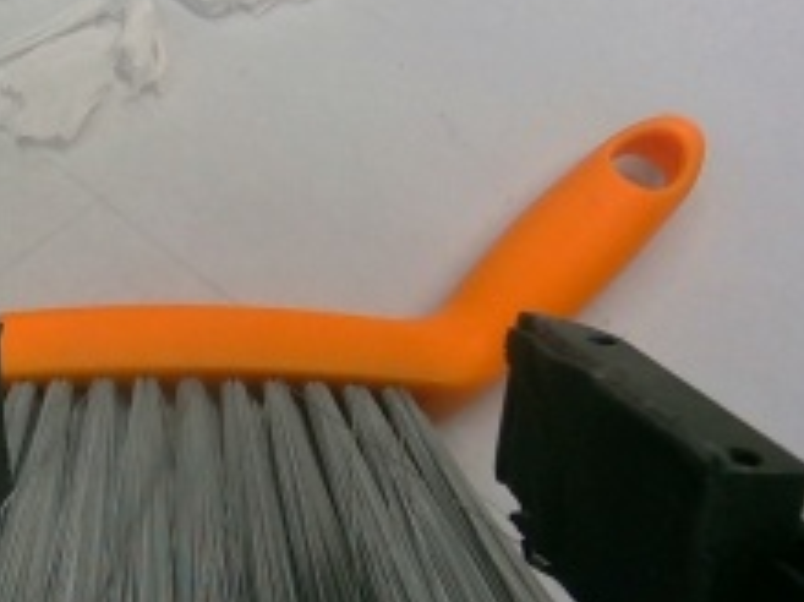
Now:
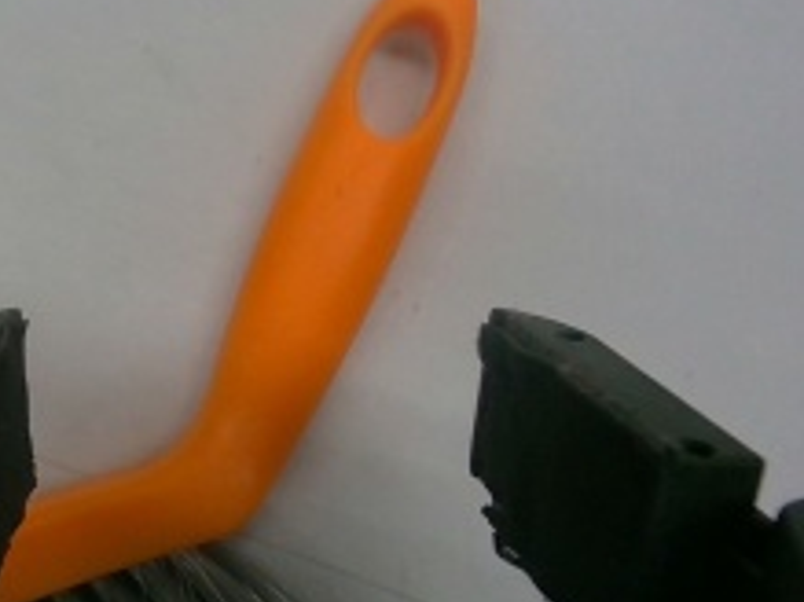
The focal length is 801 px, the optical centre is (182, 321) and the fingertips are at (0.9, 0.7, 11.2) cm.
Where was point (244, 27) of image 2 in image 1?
[521, 120]
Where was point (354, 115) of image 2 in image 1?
[606, 168]
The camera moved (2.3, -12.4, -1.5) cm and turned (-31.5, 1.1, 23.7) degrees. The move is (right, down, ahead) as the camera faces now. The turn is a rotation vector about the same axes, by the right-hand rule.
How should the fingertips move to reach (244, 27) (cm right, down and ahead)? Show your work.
Same point in image 1: (521, 120)
Lens distortion: small
Corrected for the turn = (521, 120) rotated by (31.5, -1.1, -23.7) degrees = (376, -682)
Disparity in y = -682 - 27 = -709 px
Pixels from centre = -682 - 321 = -1003 px
Depth = (focal length * move down - pixels from centre * move ahead) / disparity = (801 * (-12.4) - (-1003) * (-1.5)) / (-709) = (-9932.4 - 1504.5) / (-709) = -11436.9 / (-709) = 16.1 cm
Right of the camera = (x - centre x) * depth / focal length = (244 - 182) * 16.1 / 801 = 1.2 cm
Down from the camera = (y - centre y) * depth / focal length = (27 - 321) * 16.1 / 801 = -5.9 cm
Offset = (right, down, depth) - fingertips = (1.2, -5.9, 16.1) - (0.9, 0.7, 11.2) = (0.3, -6.6, 4.9) cm
If I closed now, would that point be between the fingertips? no
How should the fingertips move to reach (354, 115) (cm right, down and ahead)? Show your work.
Same point in image 1: (606, 168)
Lens distortion: small
Corrected for the turn = (606, 168) rotated by (31.5, -1.1, -23.7) degrees = (506, -647)
Disparity in y = -647 - 115 = -762 px
Pixels from centre = -647 - 321 = -968 px
Depth = (focal length * move down - pixels from centre * move ahead) / disparity = (801 * (-12.4) - (-968) * (-1.5)) / (-762) = (-9932.4 - 1452) / (-762) = -11384.4 / (-762) = 14.9 cm
Right of the camera = (x - centre x) * depth / focal length = (354 - 182) * 14.9 / 801 = 3.2 cm
Down from the camera = (y - centre y) * depth / focal length = (115 - 321) * 14.9 / 801 = -3.8 cm
Offset = (right, down, depth) - fingertips = (3.2, -3.8, 14.9) - (0.9, 0.7, 11.2) = (2.3, -4.5, 3.7) cm
If I closed now, would that point be between the fingertips? no
